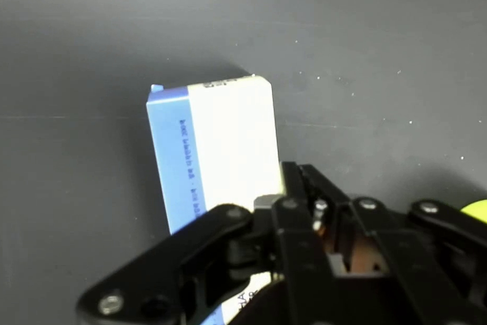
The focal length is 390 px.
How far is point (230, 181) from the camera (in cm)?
23.9
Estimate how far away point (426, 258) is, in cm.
9.3
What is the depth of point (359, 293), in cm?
9.0
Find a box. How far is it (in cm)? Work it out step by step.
Pixel: (212, 117)
Endpoints: (157, 160), (276, 145)
Size in pixels = √((276 − 157)² + (160 − 145)²) = 120 px
Actual size ≈ 7.4 cm
Distance from the camera = focal length × actual size ÷ size in pixels = 390 × 7.4 ÷ 120 = 24.1 cm
